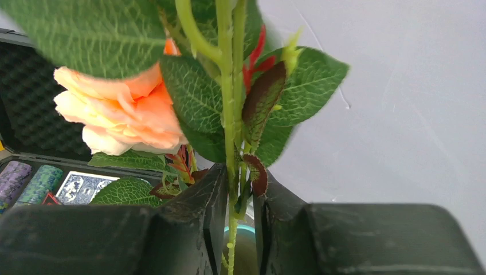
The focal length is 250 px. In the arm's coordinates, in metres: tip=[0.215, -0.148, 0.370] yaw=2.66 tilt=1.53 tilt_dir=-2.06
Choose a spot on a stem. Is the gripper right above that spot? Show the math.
Stem: pixel (204, 47)
Where the gripper would land: (239, 166)
Error right in the image ≈ -0.021 m
Error up in the image ≈ 0.003 m
Image right, in the arm's axes = (cos(yaw), sin(yaw)) = (cos(2.66), sin(2.66)) = (-0.886, 0.463)
Image up, in the arm's axes = (-sin(yaw), cos(yaw)) = (-0.463, -0.886)
Move = error right × image right + error up × image up = -0.021 × (-0.886, 0.463) + 0.003 × (-0.463, -0.886) = (0.017, -0.012) m
Target = tip + move = (0.215, -0.148) + (0.017, -0.012) = (0.232, -0.160) m
Distance to move = √(0.017² + (-0.012)²) = 0.021 m
Lined up (within 0.02 m)? 0.021 ≥ 0.02, so no
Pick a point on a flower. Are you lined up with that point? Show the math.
Flower: pixel (124, 110)
Where the gripper would land: (239, 166)
Error right in the image ≈ -0.055 m
Error up in the image ≈ -0.003 m
Image right, in the arm's axes = (cos(yaw), sin(yaw)) = (cos(2.66), sin(2.66)) = (-0.886, 0.463)
Image up, in the arm's axes = (-sin(yaw), cos(yaw)) = (-0.463, -0.886)
Move = error right × image right + error up × image up = -0.055 × (-0.886, 0.463) + (-0.003) × (-0.463, -0.886) = (0.050, -0.023) m
Target = tip + move = (0.215, -0.148) + (0.050, -0.023) = (0.265, -0.171) m
Distance to move = √(0.050² + (-0.023)²) = 0.055 m
Lined up (within 0.02 m)? 0.055 ≥ 0.02, so no
